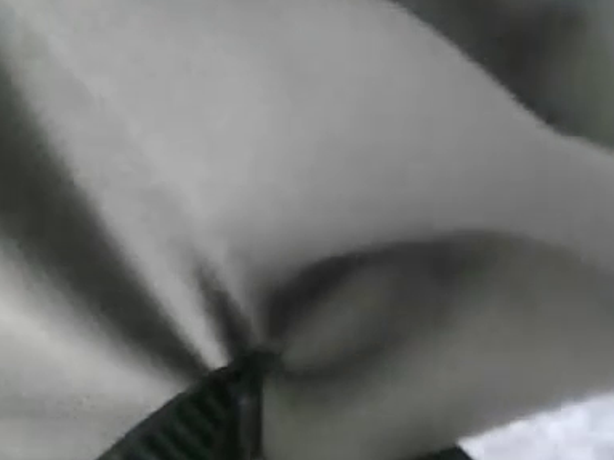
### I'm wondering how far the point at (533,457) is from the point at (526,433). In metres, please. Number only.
0.009

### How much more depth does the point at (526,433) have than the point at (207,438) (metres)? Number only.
0.037

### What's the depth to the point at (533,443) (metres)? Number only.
0.147

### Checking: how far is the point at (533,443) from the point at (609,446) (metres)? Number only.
0.016

